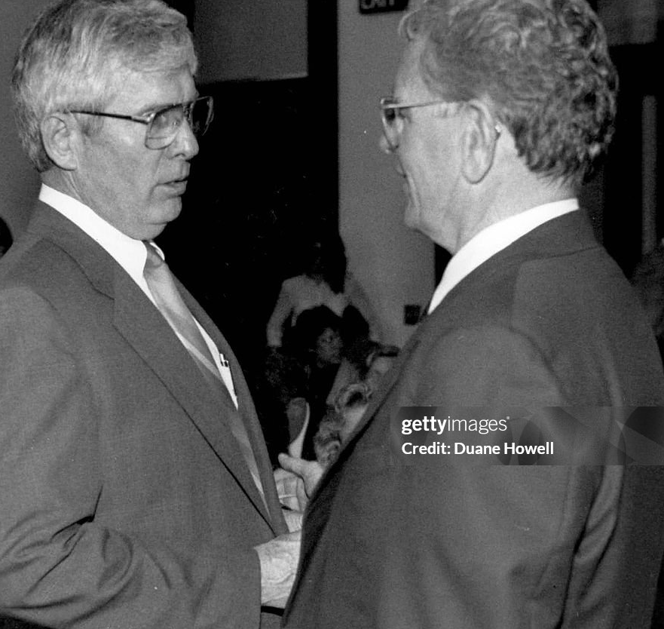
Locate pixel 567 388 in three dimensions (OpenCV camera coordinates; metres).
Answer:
(0.24, 0.08, 1.28)

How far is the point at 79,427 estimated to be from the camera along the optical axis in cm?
165

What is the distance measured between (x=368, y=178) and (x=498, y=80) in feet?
17.9

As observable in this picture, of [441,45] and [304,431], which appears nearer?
[441,45]

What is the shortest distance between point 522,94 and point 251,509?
30.7 inches

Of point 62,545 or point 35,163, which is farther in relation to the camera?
point 35,163

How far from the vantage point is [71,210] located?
1866 millimetres

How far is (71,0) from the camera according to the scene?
72.0 inches

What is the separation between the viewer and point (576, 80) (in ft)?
4.76

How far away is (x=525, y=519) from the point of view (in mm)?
1240

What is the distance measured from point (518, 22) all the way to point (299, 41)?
19.8ft

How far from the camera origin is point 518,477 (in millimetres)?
1249

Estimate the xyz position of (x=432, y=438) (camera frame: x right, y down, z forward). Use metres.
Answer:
(0.10, 0.13, 1.26)

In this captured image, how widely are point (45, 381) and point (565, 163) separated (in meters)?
0.72

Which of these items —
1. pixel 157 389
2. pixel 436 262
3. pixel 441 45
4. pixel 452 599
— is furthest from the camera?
pixel 436 262

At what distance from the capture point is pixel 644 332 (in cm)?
146

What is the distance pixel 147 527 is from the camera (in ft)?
5.61

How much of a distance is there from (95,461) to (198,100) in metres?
0.64

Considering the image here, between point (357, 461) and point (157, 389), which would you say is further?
point (157, 389)

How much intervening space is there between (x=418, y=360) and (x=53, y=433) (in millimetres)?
542

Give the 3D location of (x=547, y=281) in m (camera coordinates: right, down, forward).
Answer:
(0.23, -0.04, 1.35)

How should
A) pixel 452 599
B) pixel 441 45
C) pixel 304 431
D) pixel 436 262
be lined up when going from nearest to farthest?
1. pixel 452 599
2. pixel 441 45
3. pixel 304 431
4. pixel 436 262

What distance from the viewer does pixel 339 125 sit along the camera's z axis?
273 inches
